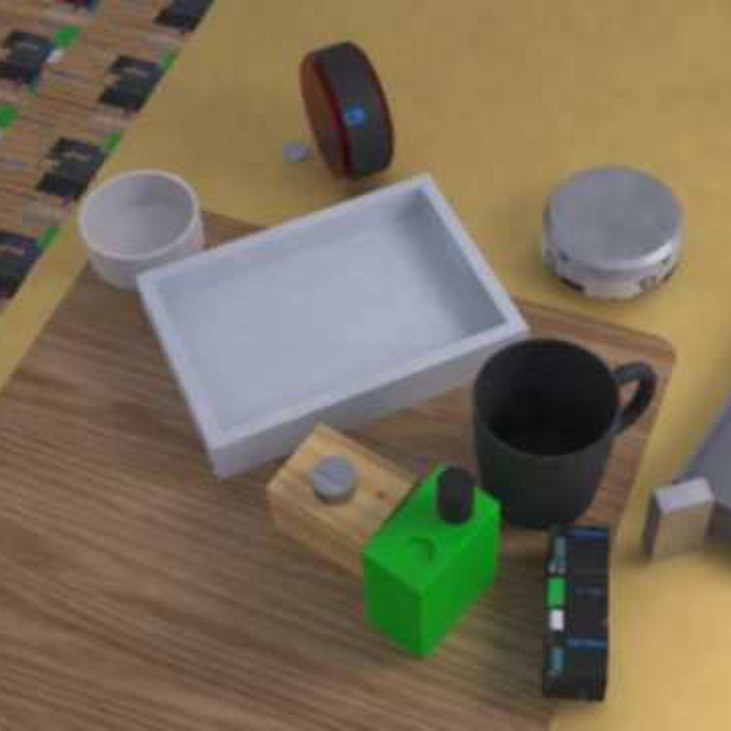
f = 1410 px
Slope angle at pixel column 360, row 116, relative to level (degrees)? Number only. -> 52
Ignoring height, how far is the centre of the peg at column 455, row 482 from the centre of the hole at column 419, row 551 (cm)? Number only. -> 3
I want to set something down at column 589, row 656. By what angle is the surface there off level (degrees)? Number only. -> 0
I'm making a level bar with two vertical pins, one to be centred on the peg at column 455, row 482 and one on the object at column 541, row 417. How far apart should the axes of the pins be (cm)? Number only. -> 8
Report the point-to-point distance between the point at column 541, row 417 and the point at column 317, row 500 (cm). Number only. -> 14
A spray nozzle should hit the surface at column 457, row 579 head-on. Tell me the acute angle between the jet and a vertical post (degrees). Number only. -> 90
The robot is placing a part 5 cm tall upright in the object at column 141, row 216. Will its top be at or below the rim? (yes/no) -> No
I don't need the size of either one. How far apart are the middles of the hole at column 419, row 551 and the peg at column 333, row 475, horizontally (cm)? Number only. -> 7
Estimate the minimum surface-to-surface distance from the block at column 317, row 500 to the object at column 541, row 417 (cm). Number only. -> 3
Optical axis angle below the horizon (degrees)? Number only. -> 54
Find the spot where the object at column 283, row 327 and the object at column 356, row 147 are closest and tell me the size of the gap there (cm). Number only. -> 2
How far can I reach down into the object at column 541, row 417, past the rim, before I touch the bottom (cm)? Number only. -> 8
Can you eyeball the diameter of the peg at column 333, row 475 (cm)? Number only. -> 2
